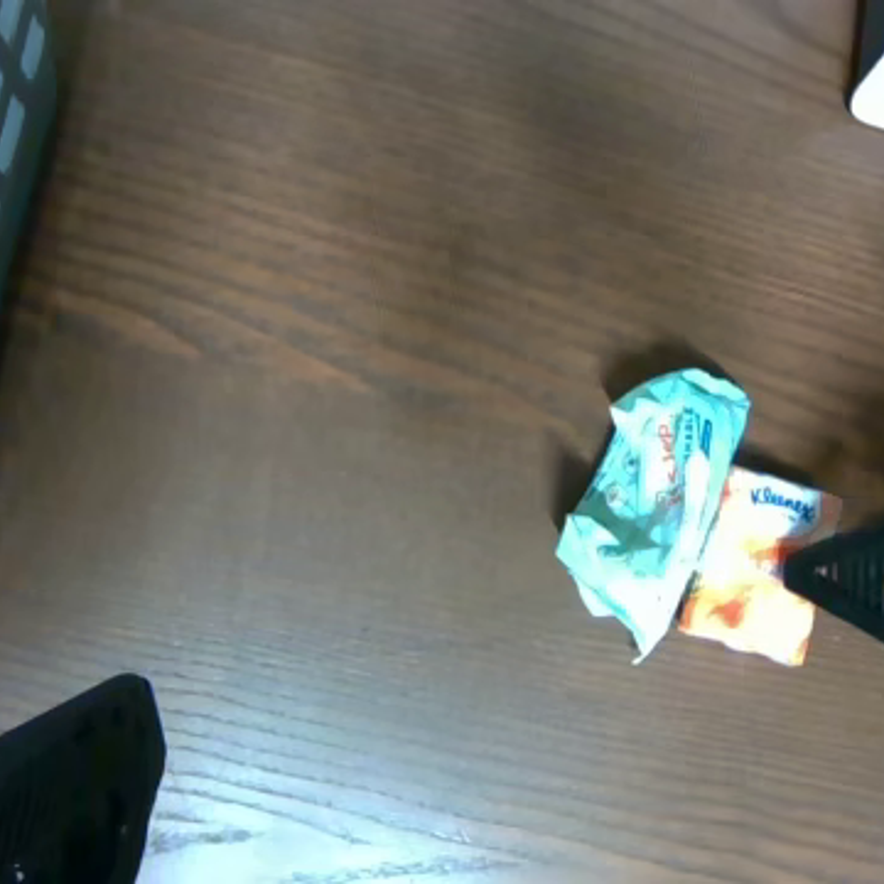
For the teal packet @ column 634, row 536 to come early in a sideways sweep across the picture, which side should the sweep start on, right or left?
right

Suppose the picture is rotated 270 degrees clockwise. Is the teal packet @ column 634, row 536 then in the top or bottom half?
top

